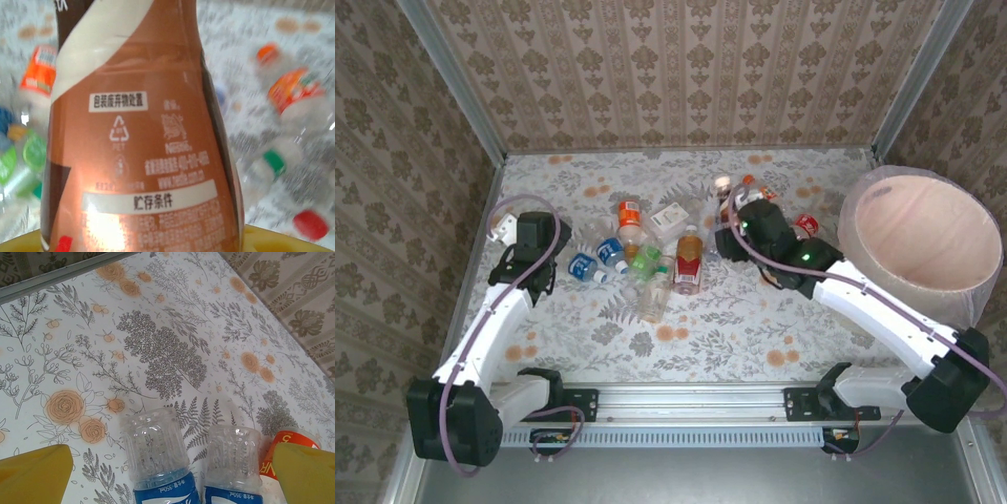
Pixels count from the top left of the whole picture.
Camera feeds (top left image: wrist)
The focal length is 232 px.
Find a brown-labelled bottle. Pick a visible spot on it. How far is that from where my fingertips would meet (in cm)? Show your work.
Where the fingertips would meet: at (150, 230), depth ≈ 9.3 cm
Brown-labelled bottle: at (134, 142), depth ≈ 5.5 cm
Ahead = object depth - fingertip depth = 5.5 - 9.3 = -3.8 cm
Right of the fingertips ≈ -0.4 cm
Down from the fingertips ≈ -3.5 cm
Distance = sqrt(ahead^2 + right^2 + down^2) = sqrt((-3.8)^2 + (-0.4)^2 + (-3.5)^2) = 5.2 cm
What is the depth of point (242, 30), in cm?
41.6
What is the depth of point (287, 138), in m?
0.28
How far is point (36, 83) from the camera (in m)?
0.34
